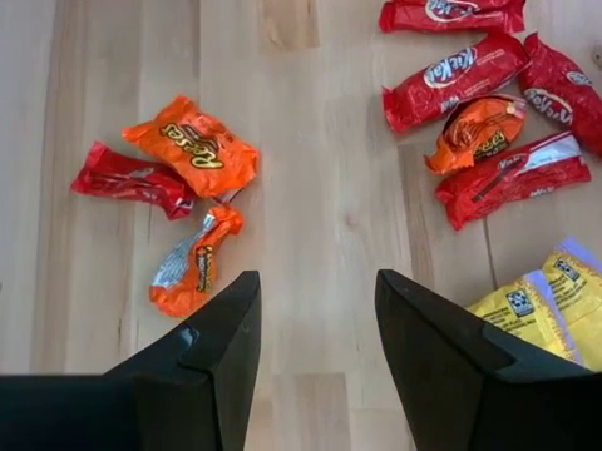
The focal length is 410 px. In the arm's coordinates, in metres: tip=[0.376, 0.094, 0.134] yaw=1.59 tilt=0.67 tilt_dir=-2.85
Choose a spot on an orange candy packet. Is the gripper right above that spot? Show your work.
Orange candy packet: at (485, 123)
Going straight down, the gripper lands at: (358, 318)
Error right in the image ≈ 0.078 m
Error up in the image ≈ 0.108 m
Image right, in the arm's axes = (cos(yaw), sin(yaw)) = (cos(1.59), sin(1.59)) = (-0.019, 1.000)
Image up, in the arm's axes = (-sin(yaw), cos(yaw)) = (-1.000, -0.019)
Move = error right · image right + error up · image up = 0.078 · (-0.019, 1.000) + 0.108 · (-1.000, -0.019) = (-0.109, 0.076) m
Target = tip + move = (0.376, 0.094) + (-0.109, 0.076) = (0.267, 0.170) m
Length of the move = √((-0.109)² + 0.076²) = 0.133 m
Lined up (within 0.02 m)? 0.133 ≥ 0.02, so no
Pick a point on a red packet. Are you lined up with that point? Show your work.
Red packet: at (118, 176)
Going straight down, the gripper lands at: (358, 318)
Error right in the image ≈ -0.150 m
Error up in the image ≈ 0.091 m
Image right, in the arm's axes = (cos(yaw), sin(yaw)) = (cos(1.59), sin(1.59)) = (-0.019, 1.000)
Image up, in the arm's axes = (-sin(yaw), cos(yaw)) = (-1.000, -0.019)
Move = error right · image right + error up · image up = -0.150 · (-0.019, 1.000) + 0.091 · (-1.000, -0.019) = (-0.088, -0.152) m
Target = tip + move = (0.376, 0.094) + (-0.088, -0.152) = (0.288, -0.058) m
Length of the move = √((-0.088)² + (-0.152)²) = 0.176 m
Lined up (within 0.02 m)? 0.176 ≥ 0.02, so no
